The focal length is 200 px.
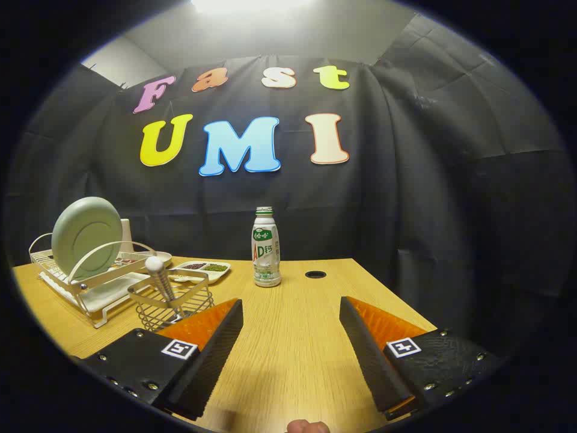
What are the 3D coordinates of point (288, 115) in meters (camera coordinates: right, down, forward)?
(-0.005, -0.513, 0.769)

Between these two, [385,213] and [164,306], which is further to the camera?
[385,213]

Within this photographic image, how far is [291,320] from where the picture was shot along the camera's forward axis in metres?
0.259

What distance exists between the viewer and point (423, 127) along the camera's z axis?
571 mm

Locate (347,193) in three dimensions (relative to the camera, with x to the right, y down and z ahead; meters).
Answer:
(0.230, -0.105, 0.742)

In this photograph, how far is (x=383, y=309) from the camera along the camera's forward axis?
0.262 meters

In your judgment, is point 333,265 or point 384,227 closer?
point 333,265

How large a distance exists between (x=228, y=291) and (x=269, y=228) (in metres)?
0.178

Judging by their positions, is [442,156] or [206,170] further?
[206,170]

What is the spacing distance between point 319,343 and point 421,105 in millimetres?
957

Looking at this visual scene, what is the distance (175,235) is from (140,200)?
28.7cm

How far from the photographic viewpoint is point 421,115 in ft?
1.855

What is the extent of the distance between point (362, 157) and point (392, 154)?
0.136 m

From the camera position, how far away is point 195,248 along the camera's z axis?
2.433 feet

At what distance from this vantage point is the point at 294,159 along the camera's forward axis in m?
0.761

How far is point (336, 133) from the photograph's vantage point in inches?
29.94

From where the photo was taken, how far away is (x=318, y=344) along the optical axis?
18.9cm
